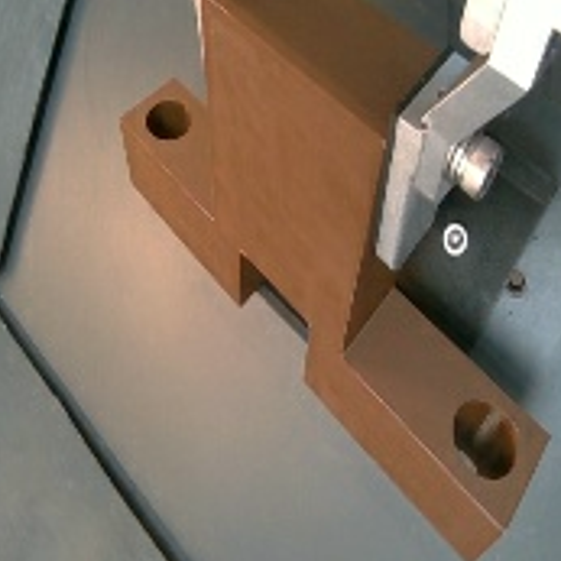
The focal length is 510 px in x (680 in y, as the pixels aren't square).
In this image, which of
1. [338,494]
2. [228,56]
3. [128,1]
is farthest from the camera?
[128,1]

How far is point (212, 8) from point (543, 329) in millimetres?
155

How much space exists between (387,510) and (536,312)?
0.094m

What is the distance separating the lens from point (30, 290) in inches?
13.48

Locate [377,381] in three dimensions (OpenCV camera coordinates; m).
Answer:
(0.030, 0.023, 0.157)

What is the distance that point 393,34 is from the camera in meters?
0.123

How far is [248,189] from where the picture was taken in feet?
0.505

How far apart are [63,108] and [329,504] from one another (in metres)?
0.237

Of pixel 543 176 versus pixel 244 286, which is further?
pixel 244 286

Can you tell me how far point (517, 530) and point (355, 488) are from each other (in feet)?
0.230

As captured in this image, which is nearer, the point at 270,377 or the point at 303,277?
the point at 303,277

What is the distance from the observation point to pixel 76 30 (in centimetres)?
30.4

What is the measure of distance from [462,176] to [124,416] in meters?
0.255

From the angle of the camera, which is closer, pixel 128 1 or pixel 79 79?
pixel 128 1

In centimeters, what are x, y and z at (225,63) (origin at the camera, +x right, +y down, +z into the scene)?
(-1.5, -4.3, 13.3)

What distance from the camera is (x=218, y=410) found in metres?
0.276

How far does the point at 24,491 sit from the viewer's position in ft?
1.001

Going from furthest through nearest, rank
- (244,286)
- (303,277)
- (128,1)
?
(128,1) → (244,286) → (303,277)

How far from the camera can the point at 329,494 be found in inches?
9.79

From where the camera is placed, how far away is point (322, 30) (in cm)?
12.2

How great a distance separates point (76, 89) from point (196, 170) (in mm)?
157

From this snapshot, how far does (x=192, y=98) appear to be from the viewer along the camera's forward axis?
21.3 cm

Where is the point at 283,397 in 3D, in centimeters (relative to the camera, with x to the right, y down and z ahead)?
(0.2, 4.4, 25.6)
